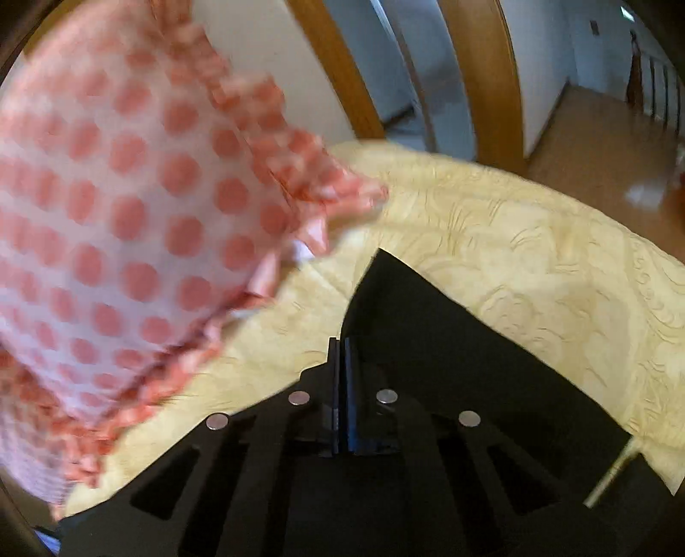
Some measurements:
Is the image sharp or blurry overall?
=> Blurry
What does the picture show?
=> A gripper is over black fabric on a pale yellow patterned cover, beside a ruffled pillow with coral dots, with a doorway and brown floor beyond.
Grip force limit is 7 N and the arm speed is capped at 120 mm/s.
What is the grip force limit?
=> The grip force limit is 7 N.
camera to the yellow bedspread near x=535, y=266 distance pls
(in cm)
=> roughly 11.8 centimeters
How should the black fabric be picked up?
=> Pinch a raised fold gently and lift slowly so the cover underneath isn't caught.
